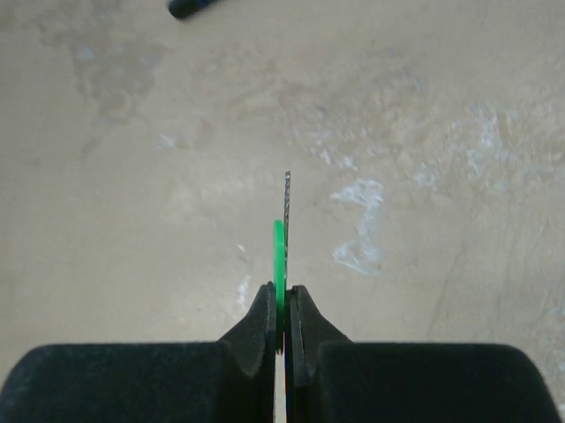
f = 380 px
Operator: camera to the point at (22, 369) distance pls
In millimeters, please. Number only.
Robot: 33
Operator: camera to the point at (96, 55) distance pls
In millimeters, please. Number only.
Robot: 344
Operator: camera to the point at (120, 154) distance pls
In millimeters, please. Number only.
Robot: 314
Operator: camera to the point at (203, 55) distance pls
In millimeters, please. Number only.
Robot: 303
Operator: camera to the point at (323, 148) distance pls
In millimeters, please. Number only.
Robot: 254
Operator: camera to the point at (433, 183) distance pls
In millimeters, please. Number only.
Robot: 226
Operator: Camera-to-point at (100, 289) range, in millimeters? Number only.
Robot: 298
